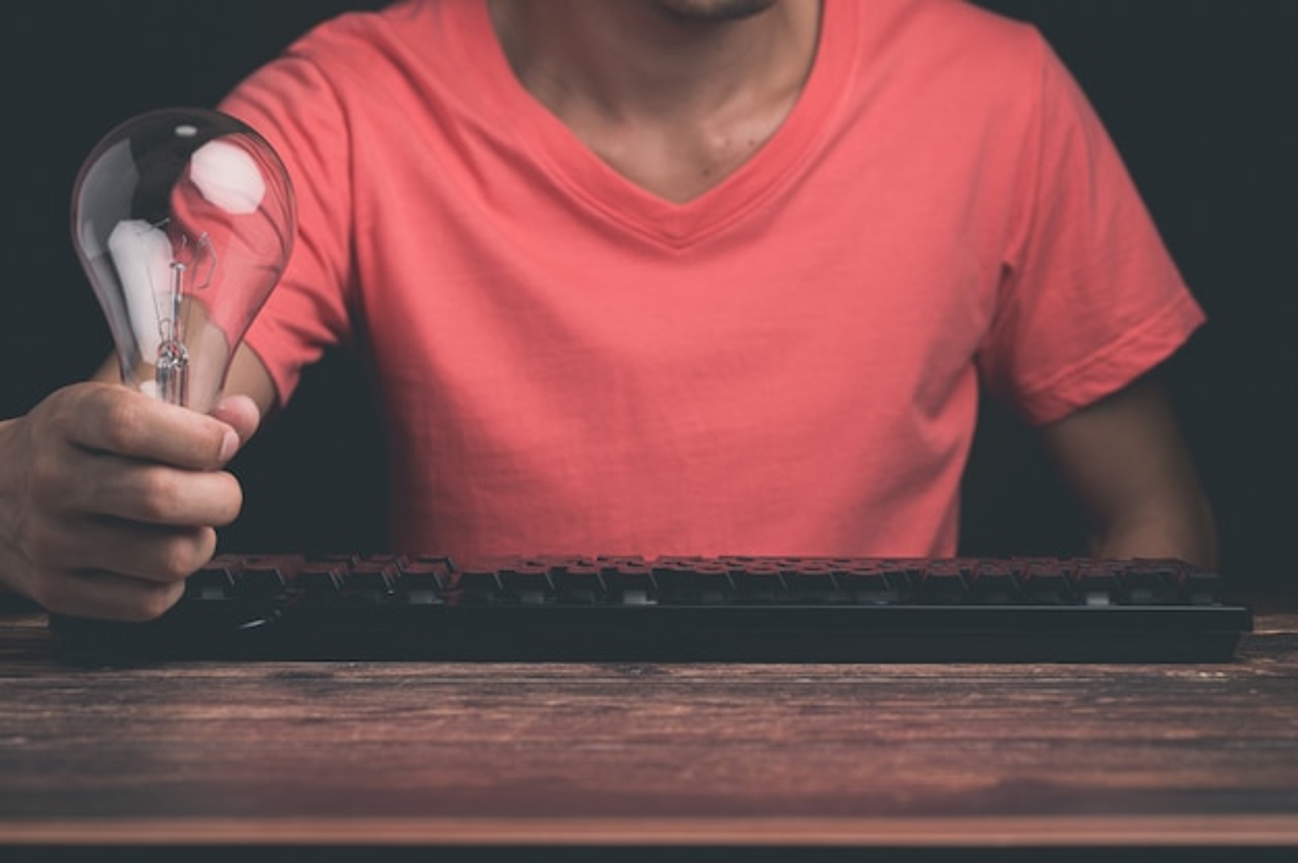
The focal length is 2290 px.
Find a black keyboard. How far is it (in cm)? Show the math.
Pixel: (681, 613)
Opposite edges: (50, 621), (1245, 613)
Size in pixels = √((1245 − 50)² + (621 − 613)²) = 1195 px
Physical size ≈ 38.8 cm
Distance from the camera = focal length × physical size / size in pixels = 2290 × 38.8 / 1195 = 74.4 cm
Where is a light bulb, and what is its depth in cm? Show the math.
Pixel: (181, 243)
Opposite edges: (175, 403), (187, 108)
Size in pixels = √((187 − 175)² + (403 − 108)²) = 295 px
Physical size ≈ 9.9 cm
Distance from the camera = focal length × physical size / size in pixels = 2290 × 9.9 / 295 = 76.9 cm
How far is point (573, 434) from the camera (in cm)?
106.2
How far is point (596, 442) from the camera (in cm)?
106.2
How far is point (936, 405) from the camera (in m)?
1.116
